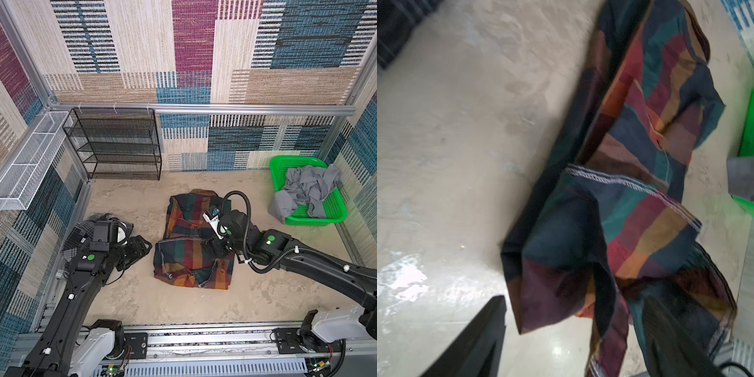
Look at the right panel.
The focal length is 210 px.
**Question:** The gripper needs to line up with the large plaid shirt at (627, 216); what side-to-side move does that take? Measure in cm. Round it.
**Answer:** Roughly 6cm to the right for the large plaid shirt at (627, 216).

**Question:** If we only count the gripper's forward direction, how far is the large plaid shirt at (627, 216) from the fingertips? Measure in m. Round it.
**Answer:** 0.14m or so.

